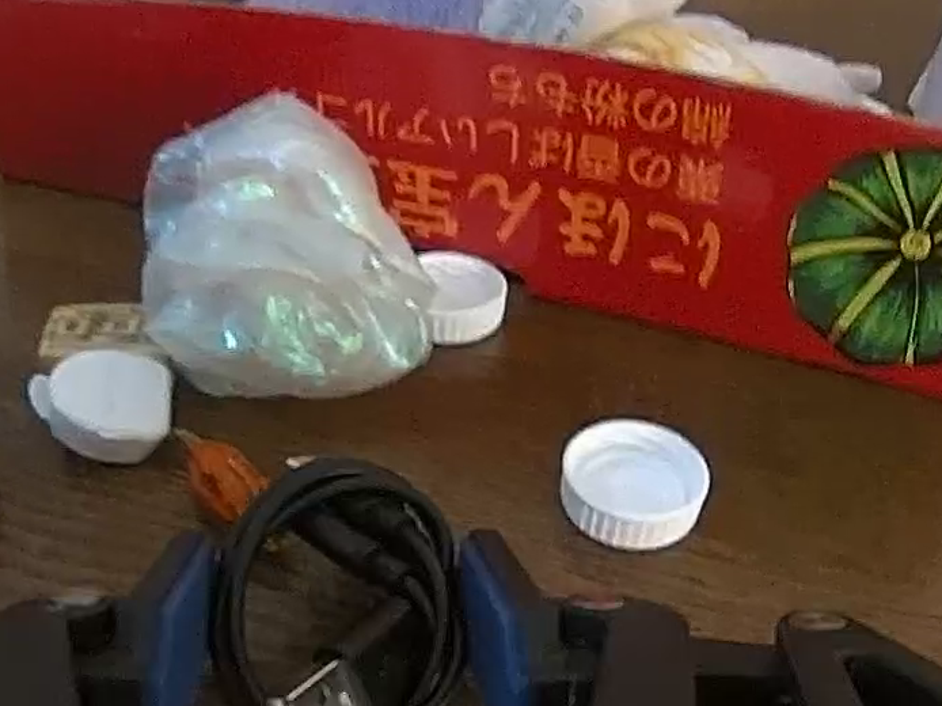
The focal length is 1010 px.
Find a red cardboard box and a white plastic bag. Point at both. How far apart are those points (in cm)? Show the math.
Red cardboard box: at (887, 247), depth ≈ 21.3 cm
White plastic bag: at (283, 284), depth ≈ 20.2 cm
Offset in the image plane ≈ 14.1 cm
Depth offset = 21.3 - 20.2 = 1.1 cm
Total distance = sqrt(offset in the image plane^2 + depth offset^2) = sqrt(14.1^2 + 1.1^2) = 14.1 cm
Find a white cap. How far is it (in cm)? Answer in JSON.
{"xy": [630, 479], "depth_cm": 19.5}
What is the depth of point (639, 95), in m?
0.223
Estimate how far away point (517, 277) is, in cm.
26.7
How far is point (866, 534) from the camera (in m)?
0.190
